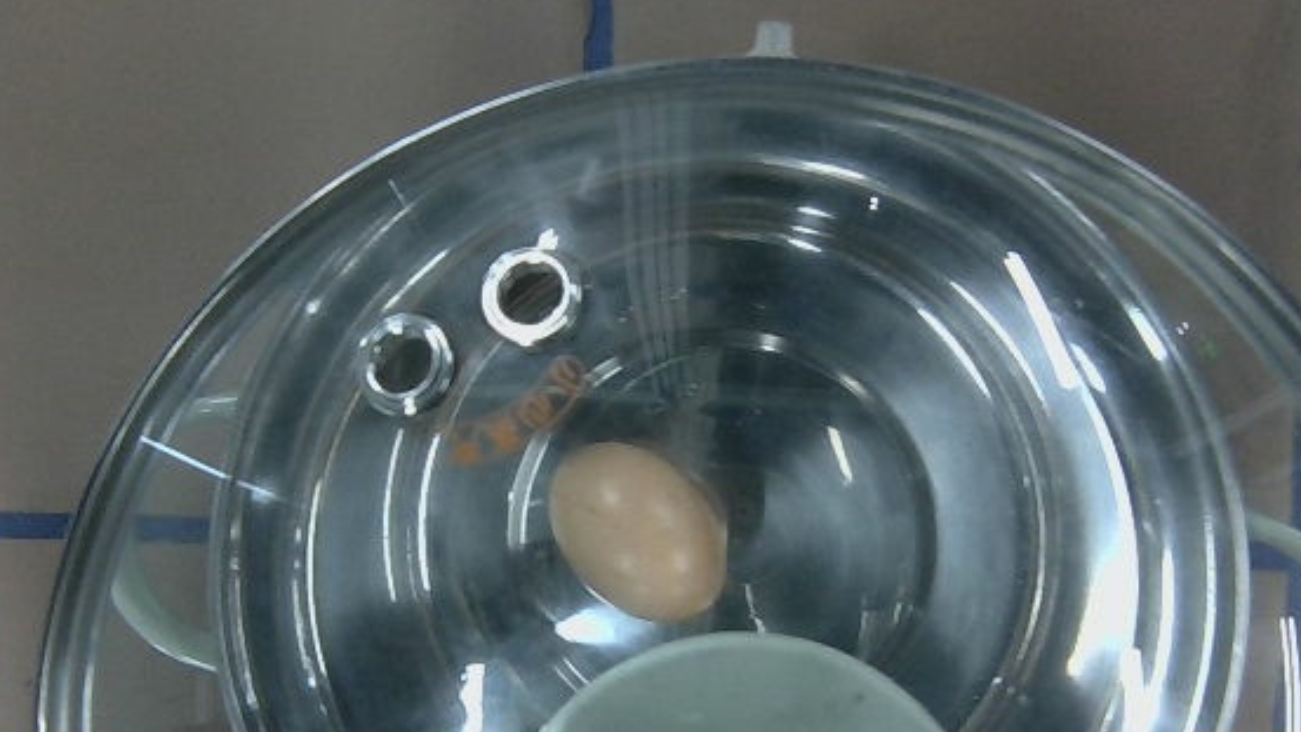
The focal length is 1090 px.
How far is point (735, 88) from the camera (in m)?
0.205
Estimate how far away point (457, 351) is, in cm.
26.0
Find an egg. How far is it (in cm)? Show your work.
Pixel: (638, 528)
Opposite edges: (558, 471), (718, 591)
Size in pixels = sqrt((718 - 558)^2 + (591 - 471)^2) = 200 px
Real size ≈ 5.7 cm
Depth = focal length * real size / size in pixels = 1090 * 5.7 / 200 = 31.1 cm
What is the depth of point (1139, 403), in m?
0.236
